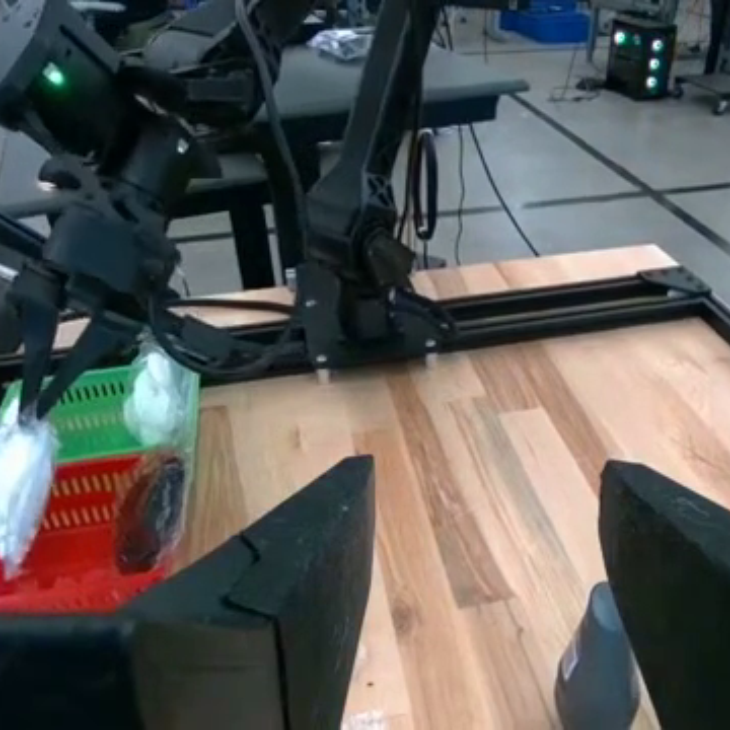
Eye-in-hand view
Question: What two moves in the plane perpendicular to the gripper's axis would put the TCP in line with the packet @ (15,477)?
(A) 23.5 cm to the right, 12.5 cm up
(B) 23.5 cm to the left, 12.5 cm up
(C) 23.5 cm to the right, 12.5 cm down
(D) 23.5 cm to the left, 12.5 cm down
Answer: D

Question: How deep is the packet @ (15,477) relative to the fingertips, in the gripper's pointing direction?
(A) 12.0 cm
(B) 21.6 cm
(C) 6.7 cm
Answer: B

